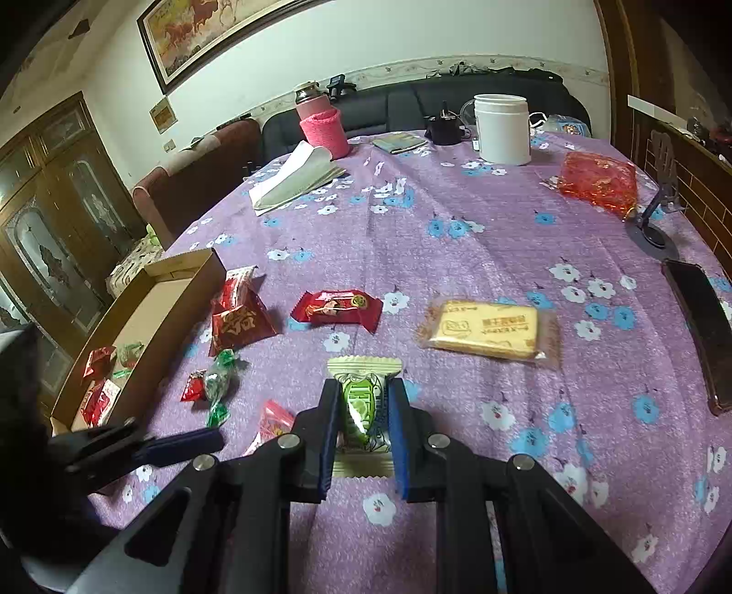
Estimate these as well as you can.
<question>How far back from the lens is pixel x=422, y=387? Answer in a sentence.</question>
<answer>It's about 16.3 cm away.</answer>
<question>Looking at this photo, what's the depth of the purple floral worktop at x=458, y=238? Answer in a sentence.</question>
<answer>It's 22.3 cm away.</answer>
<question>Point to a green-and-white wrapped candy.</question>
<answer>x=364, y=402</answer>
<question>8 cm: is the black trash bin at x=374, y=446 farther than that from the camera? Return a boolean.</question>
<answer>I can't answer that: there isn't a black trash bin in the photo.</answer>
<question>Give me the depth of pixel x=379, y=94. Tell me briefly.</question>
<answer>Maybe 113.2 cm.</answer>
